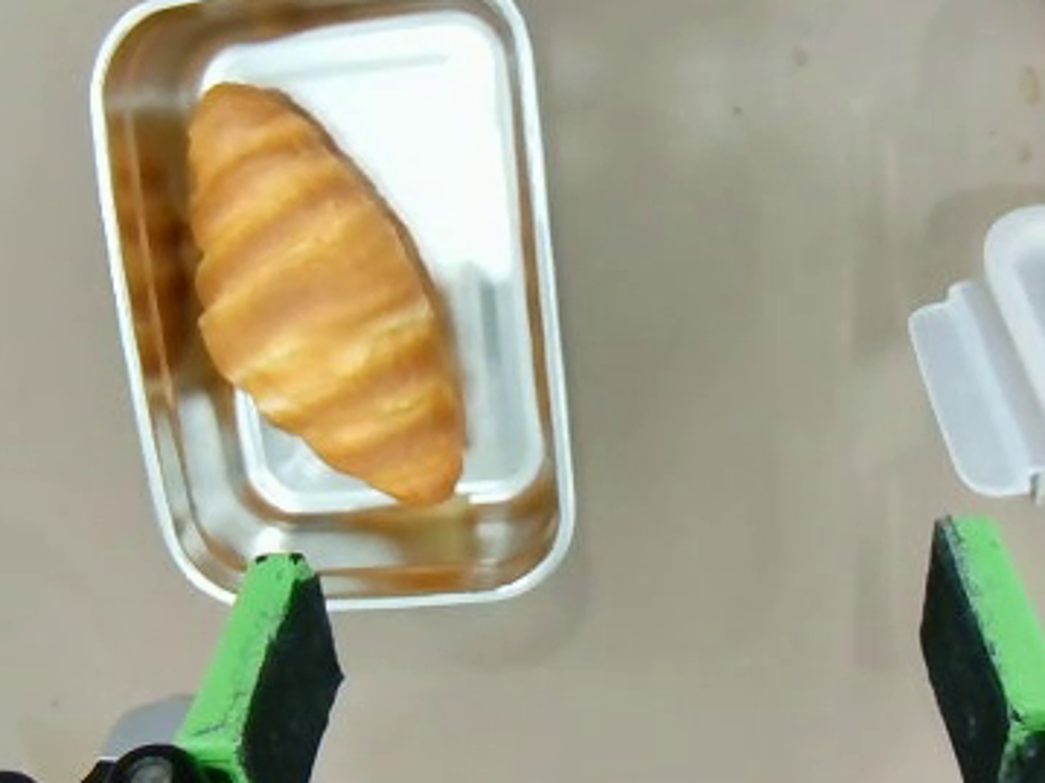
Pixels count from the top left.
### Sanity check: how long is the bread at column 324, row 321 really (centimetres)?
14.3

